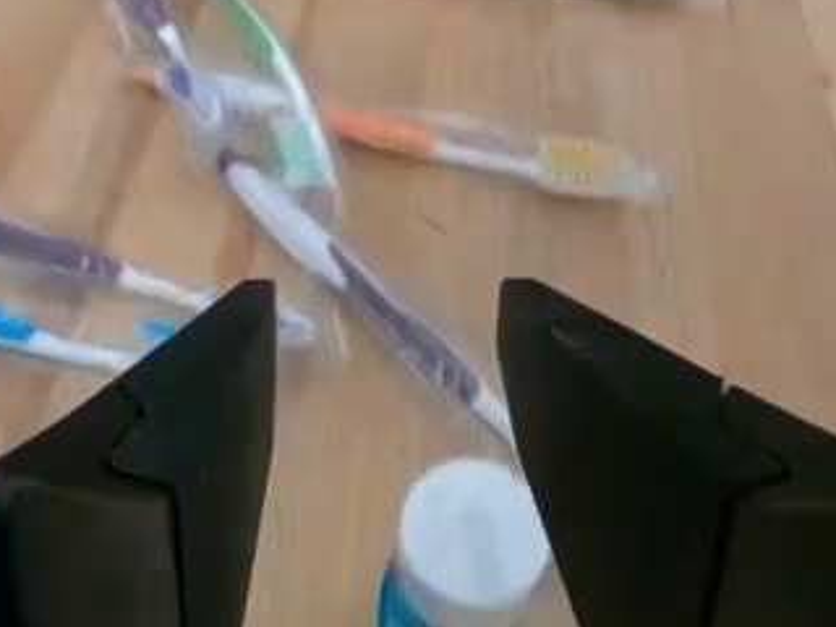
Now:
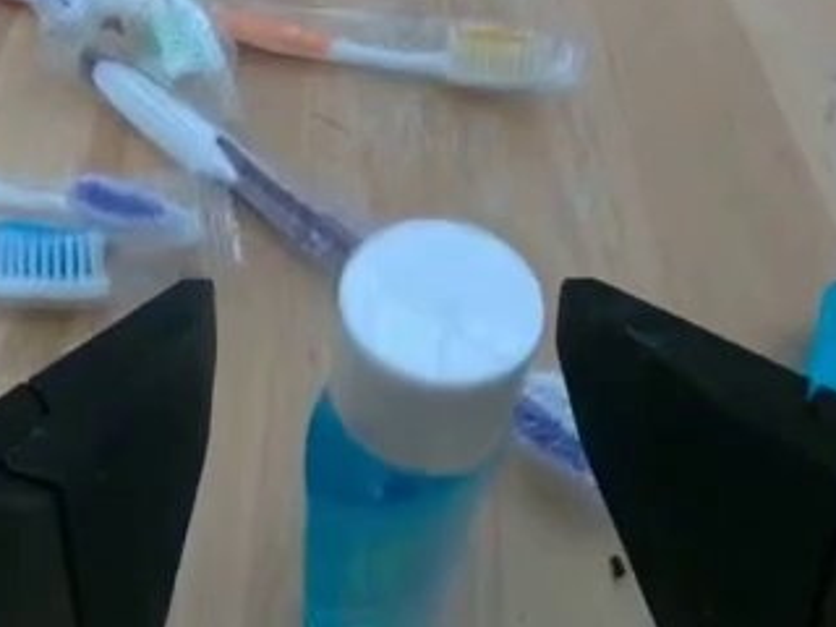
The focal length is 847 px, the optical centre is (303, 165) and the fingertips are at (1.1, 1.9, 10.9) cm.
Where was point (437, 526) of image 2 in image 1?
out of view
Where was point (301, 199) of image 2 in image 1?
[399, 308]
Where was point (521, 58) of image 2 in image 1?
[609, 164]
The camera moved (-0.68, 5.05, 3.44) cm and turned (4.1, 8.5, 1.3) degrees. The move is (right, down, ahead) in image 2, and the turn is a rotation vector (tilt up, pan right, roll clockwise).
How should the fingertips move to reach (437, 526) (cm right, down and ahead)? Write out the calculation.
Same point in image 1: out of view, so can't triangulate
Estimated depth ≈ 10.6 cm
Right of the camera = (x - centre x) × depth / focal length = (437 - 303) × 10.6 / 847 = 1.7 cm
Down from the camera = (y - centre y) × depth / focal length = (526 - 165) × 10.6 / 847 = 4.5 cm
Offset = (right, down, depth) - fingertips = (1.7, 4.5, 10.6) - (1.1, 1.9, 10.9) = (0.6, 2.6, -0.3) cm
Between the fingers? no
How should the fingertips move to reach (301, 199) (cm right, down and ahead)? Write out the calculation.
Same point in image 1: (399, 308)
Lens distortion: small
Corrected for the turn = (399, 308) rotated by (-4.1, -8.5, -1.3) degrees = (277, 369)
Parallax in y = 369 - 199 = 170 px
Pixels from centre = 369 - 165 = 204 px
Depth = (focal length × move down - pixels from centre × move ahead) / parallax = (847 × 5.05 - 204 × 3.44) / 170 = (4277.35 - 701.76) / 170 = 3575.59 / 170 = 21.0 cm
Right of the camera = (x - centre x) × depth / focal length = (301 - 303) × 21.0 / 847 = 0.0 cm
Down from the camera = (y - centre y) × depth / focal length = (199 - 165) × 21.0 / 847 = 0.8 cm
Offset = (right, down, depth) - fingertips = (0.0, 0.8, 21.0) - (1.1, 1.9, 10.9) = (-1.1, -1.1, 10.1) cm
Between the fingers? no
